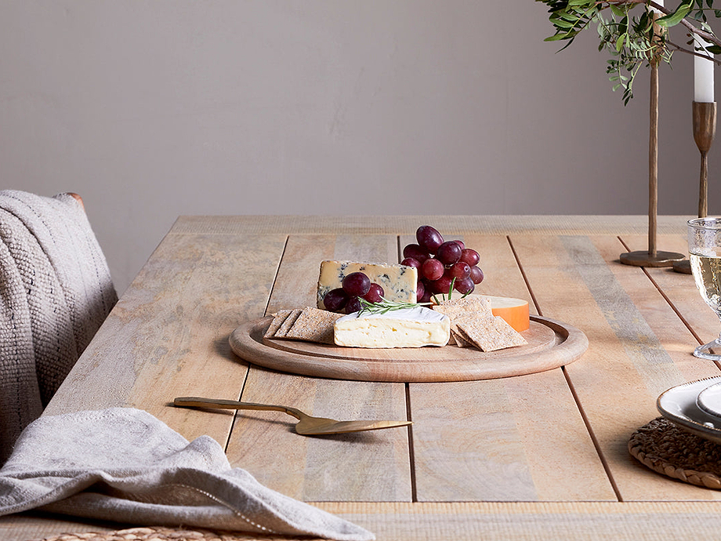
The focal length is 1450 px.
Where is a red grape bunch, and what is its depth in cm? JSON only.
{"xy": [441, 264], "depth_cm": 163.5}
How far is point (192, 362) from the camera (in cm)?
153.6
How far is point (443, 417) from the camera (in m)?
1.35
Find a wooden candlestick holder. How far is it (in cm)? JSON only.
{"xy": [653, 189], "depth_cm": 208.1}
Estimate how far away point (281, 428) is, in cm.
134.0
